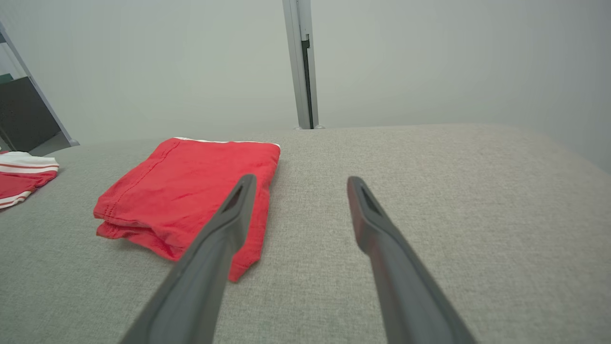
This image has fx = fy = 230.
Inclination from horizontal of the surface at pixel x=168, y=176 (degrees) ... 8
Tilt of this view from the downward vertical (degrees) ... 55
